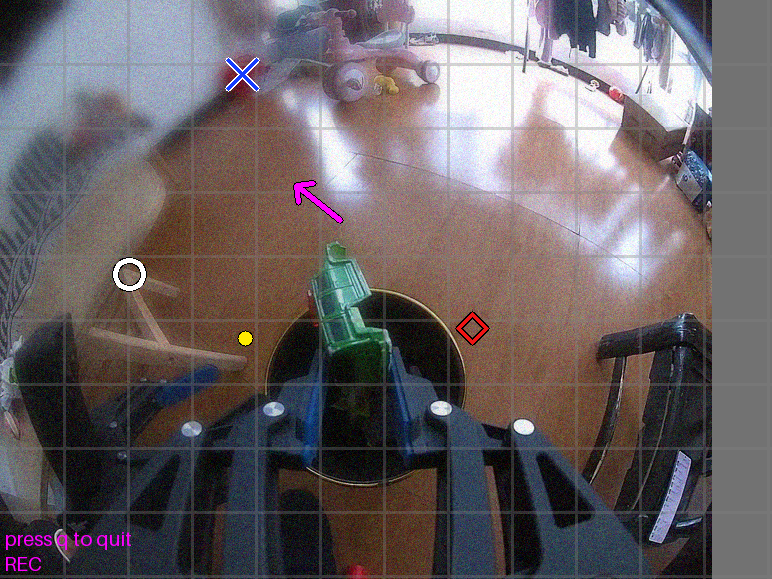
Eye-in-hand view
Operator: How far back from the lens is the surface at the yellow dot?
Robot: 63.9 cm
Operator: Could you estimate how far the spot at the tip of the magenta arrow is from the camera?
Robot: 87.0 cm
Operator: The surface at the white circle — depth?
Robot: 56.3 cm
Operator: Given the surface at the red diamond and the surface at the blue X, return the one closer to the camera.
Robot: the surface at the red diamond
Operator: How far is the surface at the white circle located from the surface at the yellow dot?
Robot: 39.8 cm
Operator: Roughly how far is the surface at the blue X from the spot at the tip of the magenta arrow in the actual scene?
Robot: 155.2 cm
